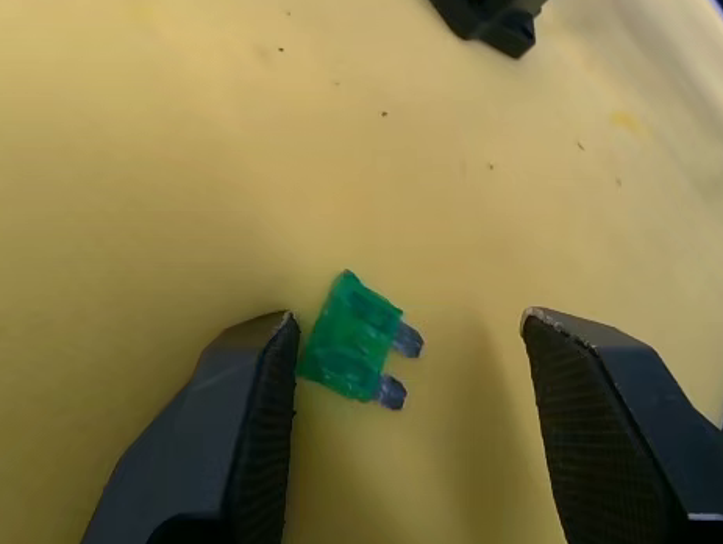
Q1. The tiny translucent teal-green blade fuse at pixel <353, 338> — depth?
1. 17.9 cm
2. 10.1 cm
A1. 2

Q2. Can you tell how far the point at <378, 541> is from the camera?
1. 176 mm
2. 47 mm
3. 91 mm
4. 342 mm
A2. 3

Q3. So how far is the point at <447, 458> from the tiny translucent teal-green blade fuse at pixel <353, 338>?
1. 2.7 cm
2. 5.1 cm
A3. 1

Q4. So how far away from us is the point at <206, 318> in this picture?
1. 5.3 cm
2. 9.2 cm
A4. 2

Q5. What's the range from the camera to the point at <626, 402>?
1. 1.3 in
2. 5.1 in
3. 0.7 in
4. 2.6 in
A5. 4

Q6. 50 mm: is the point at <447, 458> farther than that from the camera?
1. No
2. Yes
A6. 2

